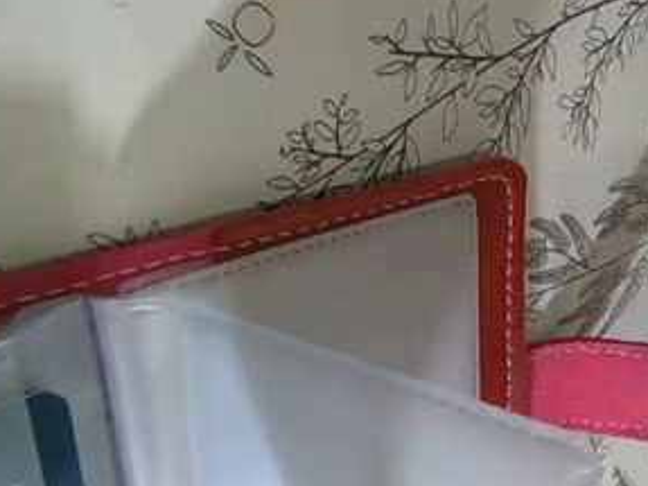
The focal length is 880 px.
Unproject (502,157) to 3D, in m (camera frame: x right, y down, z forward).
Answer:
(0.030, -0.015, 0.146)

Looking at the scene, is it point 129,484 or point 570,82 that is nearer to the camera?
point 129,484

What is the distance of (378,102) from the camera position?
0.434 ft

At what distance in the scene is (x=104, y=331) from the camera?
0.105m

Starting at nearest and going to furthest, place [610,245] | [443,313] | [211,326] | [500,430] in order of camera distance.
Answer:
[500,430] → [211,326] → [443,313] → [610,245]

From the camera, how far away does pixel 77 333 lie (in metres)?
0.103

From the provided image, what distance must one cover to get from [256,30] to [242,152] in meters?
0.016

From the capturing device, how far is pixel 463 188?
14.0cm

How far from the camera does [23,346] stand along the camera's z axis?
97mm

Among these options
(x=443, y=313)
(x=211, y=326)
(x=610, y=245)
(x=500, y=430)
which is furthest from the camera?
(x=610, y=245)

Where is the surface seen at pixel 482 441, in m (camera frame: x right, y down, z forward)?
(0.014, 0.018, 0.077)

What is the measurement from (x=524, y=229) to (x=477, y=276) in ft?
0.050

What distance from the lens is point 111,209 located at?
0.364 ft

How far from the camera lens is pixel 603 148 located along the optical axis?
0.172 metres

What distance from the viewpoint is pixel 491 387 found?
0.505 ft

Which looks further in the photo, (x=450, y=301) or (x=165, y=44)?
(x=450, y=301)

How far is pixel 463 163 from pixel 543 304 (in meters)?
0.040

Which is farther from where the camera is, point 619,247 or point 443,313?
point 619,247

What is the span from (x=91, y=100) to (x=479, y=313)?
2.86 inches

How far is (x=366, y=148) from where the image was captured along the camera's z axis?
133 millimetres

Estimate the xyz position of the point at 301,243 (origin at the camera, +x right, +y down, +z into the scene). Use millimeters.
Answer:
(-3, 0, 122)

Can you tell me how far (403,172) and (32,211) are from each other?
0.056 m
